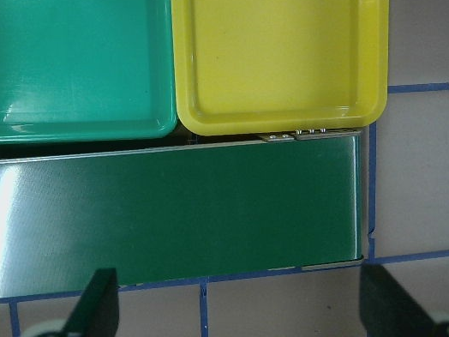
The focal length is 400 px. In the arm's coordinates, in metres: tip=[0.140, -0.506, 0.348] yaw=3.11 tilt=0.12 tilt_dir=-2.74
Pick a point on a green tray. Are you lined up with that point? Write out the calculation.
Green tray: pixel (59, 9)
Going straight down, the gripper lands at: (190, 169)
Gap right in the image ≈ -0.146 m
Gap up in the image ≈ 0.184 m
Image right, in the arm's axes = (cos(yaw), sin(yaw)) = (cos(3.11), sin(3.11)) = (-1.000, 0.032)
Image up, in the arm's axes = (-sin(yaw), cos(yaw)) = (-0.032, -1.000)
Move = gap right · image right + gap up · image up = -0.146 · (-1.000, 0.032) + 0.184 · (-0.032, -1.000) = (0.140, -0.189) m
New position = tip + move = (0.140, -0.506) + (0.140, -0.189) = (0.280, -0.695) m
Distance to move = √(0.140² + (-0.189)²) = 0.235 m
Lined up (within 0.02 m)? 0.235 ≥ 0.02, so no
